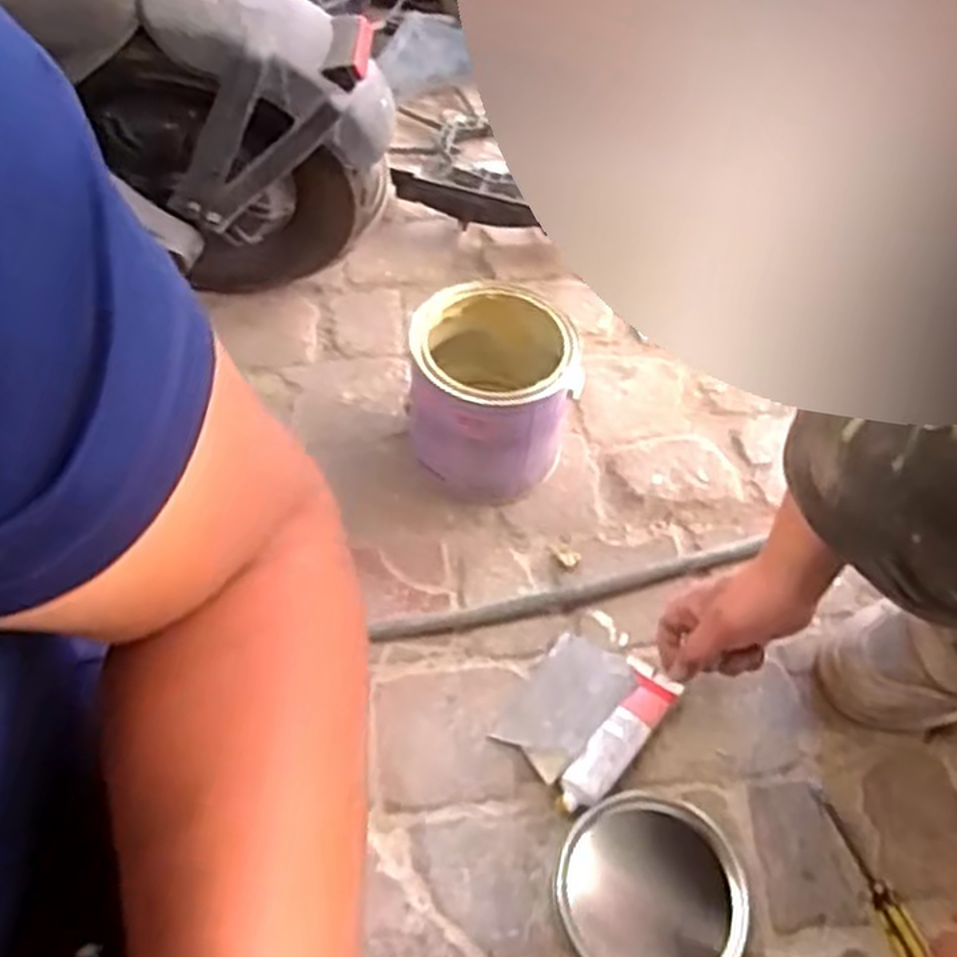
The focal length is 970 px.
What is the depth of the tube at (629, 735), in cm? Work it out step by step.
Opposite edges: (655, 669), (572, 814)
Actual size ≈ 14.0 cm
Size in the image = √((655 − 572)² + (814 − 669)²) = 167 px
Depth = focal length × actual size / size in the image = 970 × 14.0 / 167 = 81.3 cm
